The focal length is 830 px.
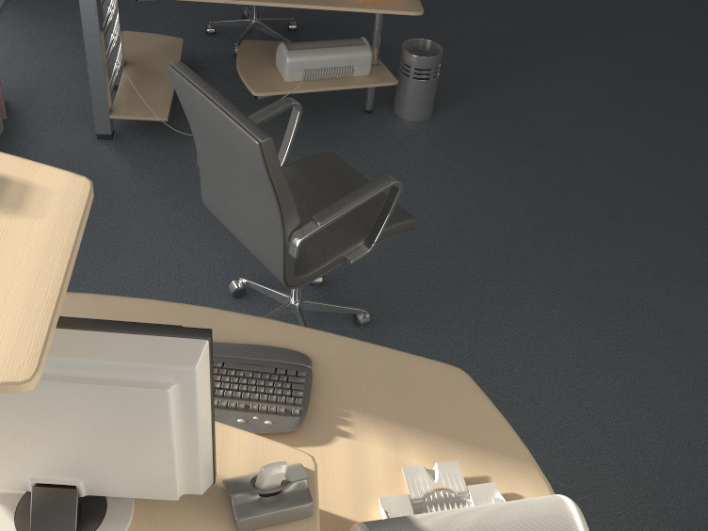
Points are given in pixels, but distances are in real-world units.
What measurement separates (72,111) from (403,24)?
218 cm

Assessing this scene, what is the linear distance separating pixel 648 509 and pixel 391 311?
1164 millimetres

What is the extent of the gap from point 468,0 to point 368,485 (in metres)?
4.55

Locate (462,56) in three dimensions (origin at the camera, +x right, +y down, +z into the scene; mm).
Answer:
(653, -1251, 4988)

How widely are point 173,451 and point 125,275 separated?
6.60 feet

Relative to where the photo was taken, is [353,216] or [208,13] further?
[208,13]

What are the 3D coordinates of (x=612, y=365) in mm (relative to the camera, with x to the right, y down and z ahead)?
(975, 378, 3131)

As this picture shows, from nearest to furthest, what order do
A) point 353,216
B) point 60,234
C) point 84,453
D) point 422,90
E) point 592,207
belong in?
point 60,234 < point 84,453 < point 353,216 < point 592,207 < point 422,90

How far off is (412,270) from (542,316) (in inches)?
22.0

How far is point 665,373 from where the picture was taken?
313 centimetres

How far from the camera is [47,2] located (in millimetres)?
5024

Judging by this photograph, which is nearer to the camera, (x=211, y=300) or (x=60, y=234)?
(x=60, y=234)

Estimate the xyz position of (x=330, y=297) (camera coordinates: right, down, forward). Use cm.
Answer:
(-9, 13, 328)

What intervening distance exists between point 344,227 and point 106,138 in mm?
1728

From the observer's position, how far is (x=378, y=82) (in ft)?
13.3

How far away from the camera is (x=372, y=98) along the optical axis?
4.32 meters

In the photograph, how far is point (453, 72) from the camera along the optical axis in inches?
190

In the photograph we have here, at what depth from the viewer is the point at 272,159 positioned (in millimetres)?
2238

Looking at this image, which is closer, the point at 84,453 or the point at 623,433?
the point at 84,453

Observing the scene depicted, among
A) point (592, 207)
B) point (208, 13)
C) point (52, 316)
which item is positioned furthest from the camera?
point (208, 13)

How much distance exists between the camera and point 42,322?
103 cm

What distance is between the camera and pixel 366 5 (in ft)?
12.0

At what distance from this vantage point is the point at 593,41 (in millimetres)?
5325
